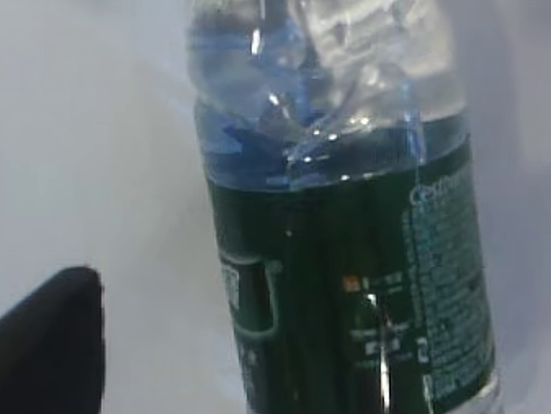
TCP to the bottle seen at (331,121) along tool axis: 1.8 in.
